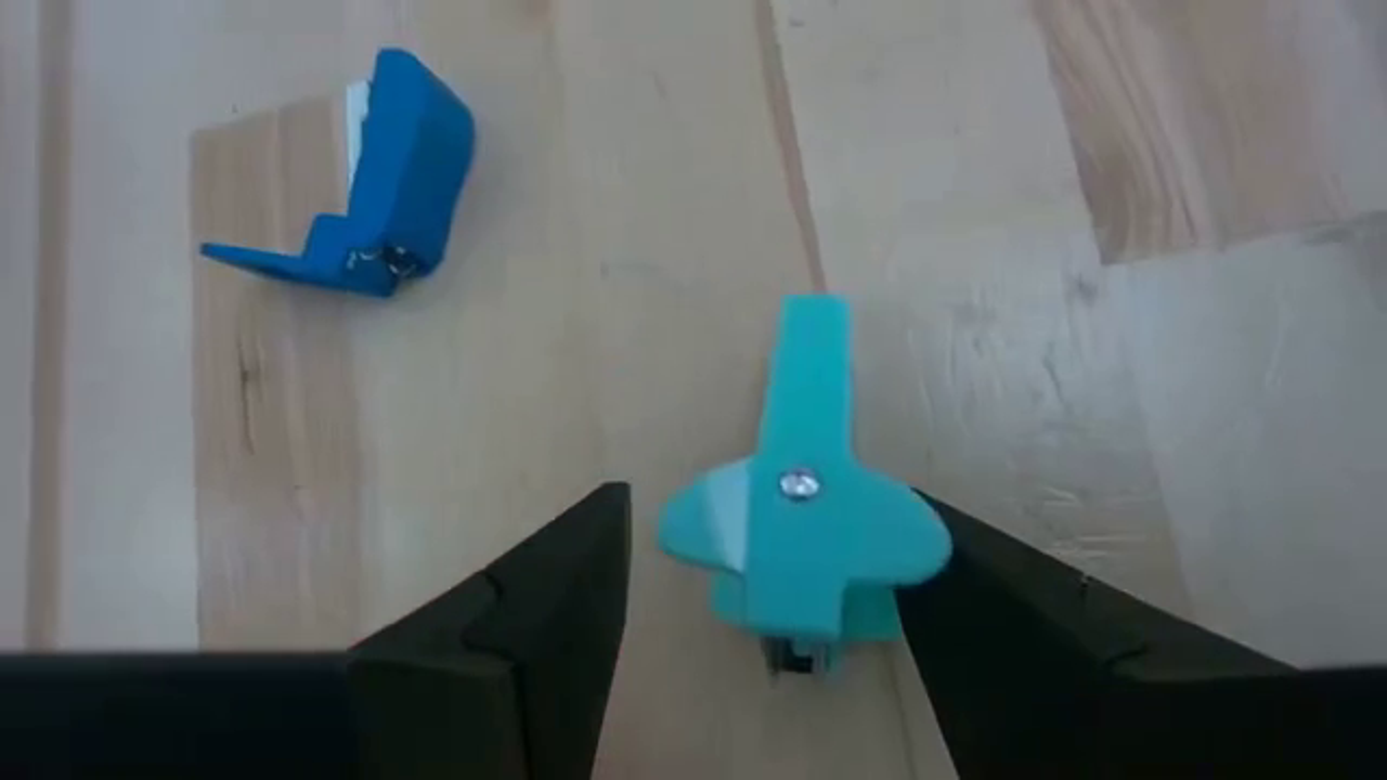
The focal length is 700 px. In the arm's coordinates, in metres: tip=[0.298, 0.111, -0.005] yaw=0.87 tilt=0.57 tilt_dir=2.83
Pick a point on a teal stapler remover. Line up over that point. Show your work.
Teal stapler remover: at (802, 510)
Where the gripper would land: (760, 511)
Offset right in the picture ≈ 0.011 m
Offset up in the picture ≈ 0.000 m
Picture right, in the arm's axes = (cos(yaw), sin(yaw)) = (cos(0.87), sin(0.87)) = (0.645, 0.764)
Picture up, in the arm's axes = (-sin(yaw), cos(yaw)) = (-0.764, 0.645)
Move = offset right × picture right + offset up × picture up = 0.011 × (0.645, 0.764) + 0.000 × (-0.764, 0.645) = (0.007, 0.008) m
Target = tip + move = (0.298, 0.111) + (0.007, 0.008) = (0.305, 0.119) m
Distance to move = √(0.007² + 0.008²) = 0.011 m
Lined up to begin with (within 0.02 m)? 0.011 < 0.02, so yes
